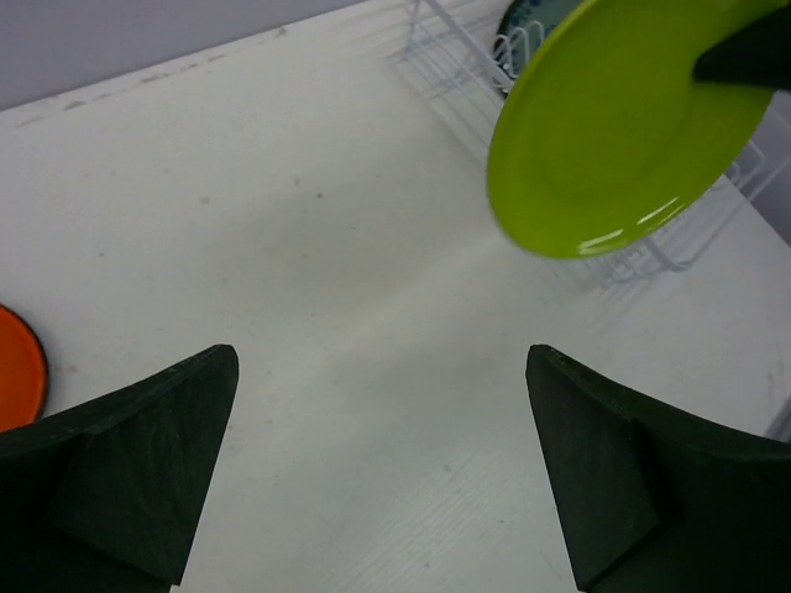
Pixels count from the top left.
Please say if the small green plate at (611, 141) is on the left or right of the tool. Reply in plain English. Answer: Right!
Could you tell me how far to the left or right the orange plate at (22, 363) is from the fingers? Reply in plain English. Answer: 0.266 m left, roughly.
Determine the axial distance between the fingertips and the small green plate at (611, 141). Reply in plain English. Answer: Roughly 0.137 m.
Distance from the jaw tips to the orange plate at (22, 363) along the approach axis? Reply in plain English. Answer: Looks like 0.103 m.
